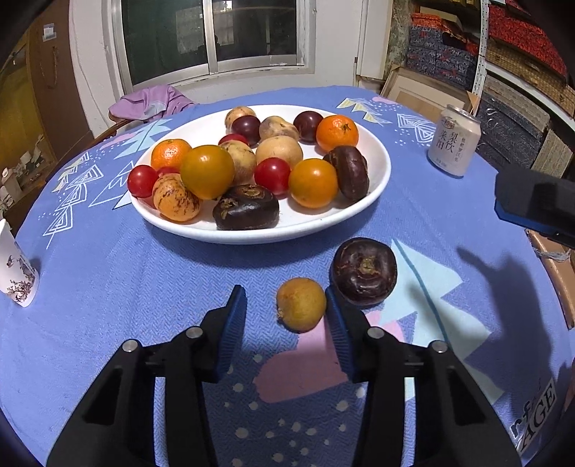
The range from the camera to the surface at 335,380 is 9.9 centimetres.
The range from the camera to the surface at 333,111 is 35.1 centimetres.
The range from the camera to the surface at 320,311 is 10.8 centimetres.
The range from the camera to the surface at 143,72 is 83.1 centimetres.
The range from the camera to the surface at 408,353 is 6.3 centimetres.
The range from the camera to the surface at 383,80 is 109.7 centimetres.
